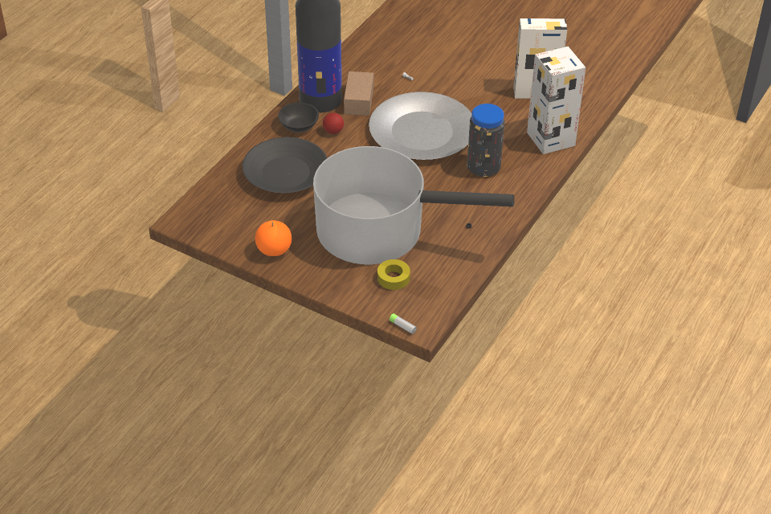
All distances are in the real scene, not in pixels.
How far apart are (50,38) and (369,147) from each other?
6.822 ft

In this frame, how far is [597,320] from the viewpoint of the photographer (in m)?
3.528

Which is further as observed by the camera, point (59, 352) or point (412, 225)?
point (59, 352)

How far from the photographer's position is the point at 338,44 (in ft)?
9.091

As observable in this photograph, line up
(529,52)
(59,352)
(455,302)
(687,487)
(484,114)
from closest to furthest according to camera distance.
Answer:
(455,302) → (484,114) → (529,52) → (687,487) → (59,352)

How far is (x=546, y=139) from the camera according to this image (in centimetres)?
274.6

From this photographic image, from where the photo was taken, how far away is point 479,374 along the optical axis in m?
3.395

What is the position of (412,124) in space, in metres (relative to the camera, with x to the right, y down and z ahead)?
(0.054, -0.266, 2.828)

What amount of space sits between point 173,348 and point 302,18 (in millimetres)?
1069

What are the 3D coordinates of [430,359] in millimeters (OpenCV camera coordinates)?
(77, 176, 2412)

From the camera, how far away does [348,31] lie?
440.2 cm

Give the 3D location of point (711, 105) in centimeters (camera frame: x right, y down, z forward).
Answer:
(96.6, -44.8, 415.2)

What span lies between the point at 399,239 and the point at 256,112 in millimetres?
1682

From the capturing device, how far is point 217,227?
8.574 feet

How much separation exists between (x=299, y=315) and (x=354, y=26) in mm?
1256

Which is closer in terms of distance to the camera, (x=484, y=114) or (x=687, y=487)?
(x=484, y=114)

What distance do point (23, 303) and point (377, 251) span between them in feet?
4.498

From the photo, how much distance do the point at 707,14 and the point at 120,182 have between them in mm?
1949

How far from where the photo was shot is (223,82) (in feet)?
13.816

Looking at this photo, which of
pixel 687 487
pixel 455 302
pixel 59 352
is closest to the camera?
pixel 455 302

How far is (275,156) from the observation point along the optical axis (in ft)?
9.030

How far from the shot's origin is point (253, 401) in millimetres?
3330
